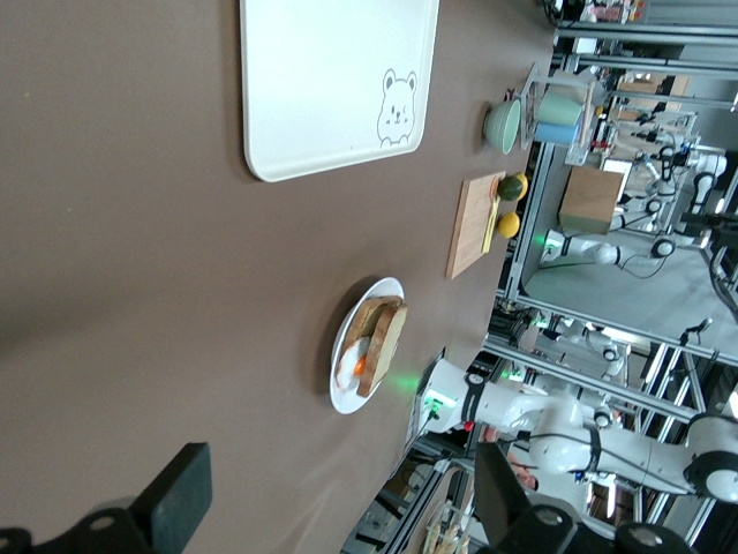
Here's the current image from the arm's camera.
> How far is it from the spot at column 640, row 256 over to the spot at column 521, row 262 in inches?
33.7 inches
> What distance is there between the spot at column 130, row 397 and the spot at column 627, row 448 in inches?
39.3 inches
> From the spot at column 527, row 82, how far is the spot at column 290, row 509 in inches?
46.7 inches
> Does the spot at column 130, row 397 lie farther from the camera than the spot at column 527, row 82? Return a boolean.
false
> Of the spot at column 627, row 448 and the spot at column 330, row 176, which one is farther from the camera?
the spot at column 627, row 448
> What's the depth of the spot at column 640, row 256 in this frame in inches?
101.7 inches
> Is it more than 140 inches from the camera to the spot at column 521, row 262? Return a boolean.
false
> Find the distance between the spot at column 290, row 509 and the camera. [inches]
27.0 inches
